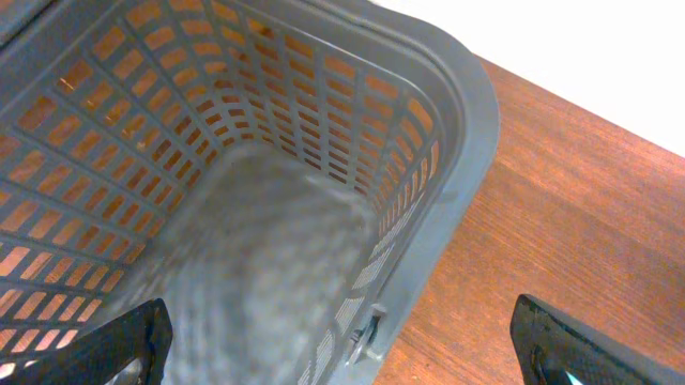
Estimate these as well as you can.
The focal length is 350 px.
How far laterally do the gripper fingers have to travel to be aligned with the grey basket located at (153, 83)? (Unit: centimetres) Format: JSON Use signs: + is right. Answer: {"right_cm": -18.7}
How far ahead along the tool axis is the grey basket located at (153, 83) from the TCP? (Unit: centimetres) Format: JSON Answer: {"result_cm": 27.9}
